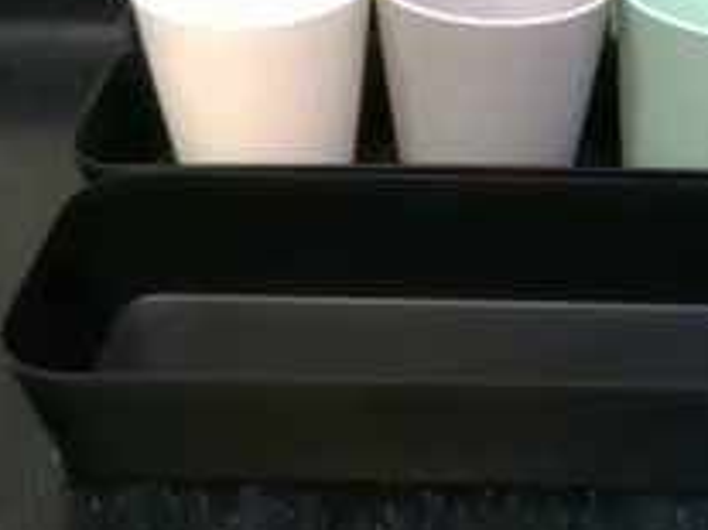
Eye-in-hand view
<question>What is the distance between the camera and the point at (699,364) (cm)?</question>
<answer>Maybe 32.0 centimeters.</answer>
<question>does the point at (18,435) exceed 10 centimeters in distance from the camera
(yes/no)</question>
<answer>yes</answer>
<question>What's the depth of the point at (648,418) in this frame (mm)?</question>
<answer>266 millimeters or so.</answer>
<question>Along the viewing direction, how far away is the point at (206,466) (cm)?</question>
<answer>Roughly 29.2 centimeters from the viewpoint.</answer>
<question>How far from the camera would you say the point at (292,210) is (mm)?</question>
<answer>Roughly 336 millimeters.</answer>
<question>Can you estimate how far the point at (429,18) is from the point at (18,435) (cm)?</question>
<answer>Estimated: 16.4 centimeters.</answer>
